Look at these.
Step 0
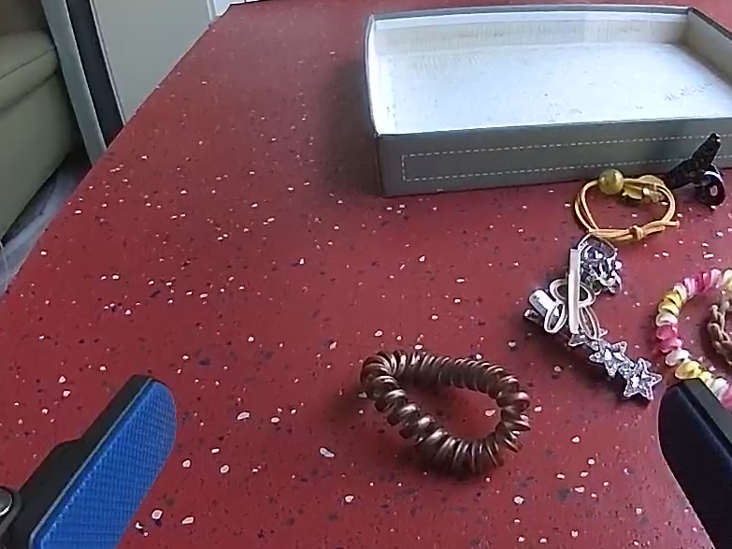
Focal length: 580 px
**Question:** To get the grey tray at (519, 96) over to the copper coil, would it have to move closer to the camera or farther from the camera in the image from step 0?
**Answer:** closer

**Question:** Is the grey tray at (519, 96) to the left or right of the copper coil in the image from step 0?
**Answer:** right

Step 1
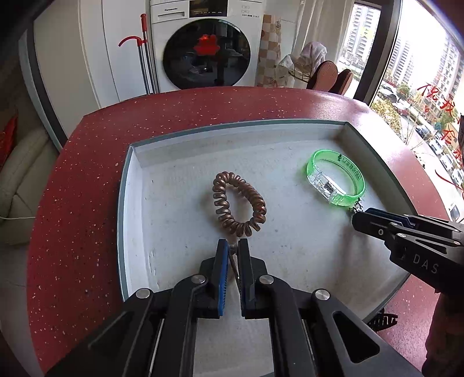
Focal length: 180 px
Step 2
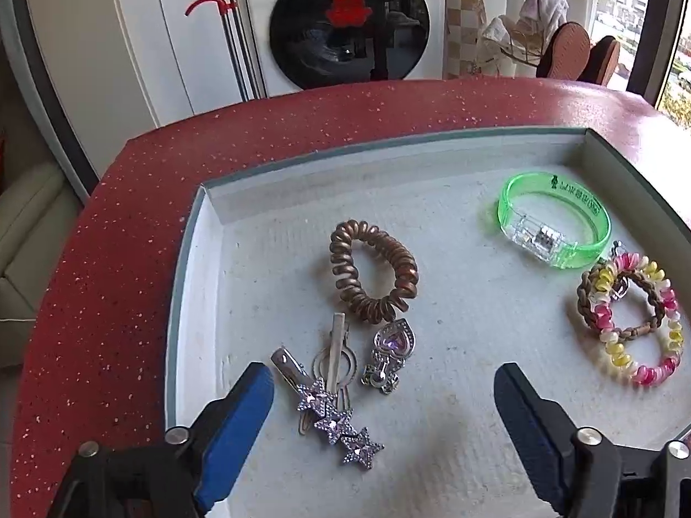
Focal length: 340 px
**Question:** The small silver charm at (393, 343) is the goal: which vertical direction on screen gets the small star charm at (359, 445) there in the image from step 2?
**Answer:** up

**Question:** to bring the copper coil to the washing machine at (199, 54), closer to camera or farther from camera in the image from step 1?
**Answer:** farther

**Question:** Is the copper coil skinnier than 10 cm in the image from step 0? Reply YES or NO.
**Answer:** YES

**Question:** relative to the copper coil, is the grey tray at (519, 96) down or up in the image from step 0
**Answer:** up

